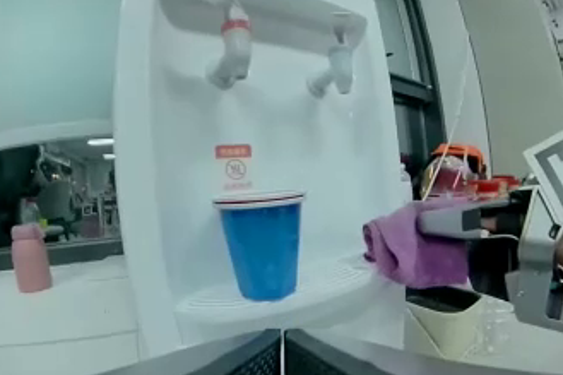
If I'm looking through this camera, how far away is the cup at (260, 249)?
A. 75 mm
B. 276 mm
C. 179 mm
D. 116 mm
C.
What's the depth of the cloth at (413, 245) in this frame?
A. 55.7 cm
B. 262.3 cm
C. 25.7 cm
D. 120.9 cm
C.
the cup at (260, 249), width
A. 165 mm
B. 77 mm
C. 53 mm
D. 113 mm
C.
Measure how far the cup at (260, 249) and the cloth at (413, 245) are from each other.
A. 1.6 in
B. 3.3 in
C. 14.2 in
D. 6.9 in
D.
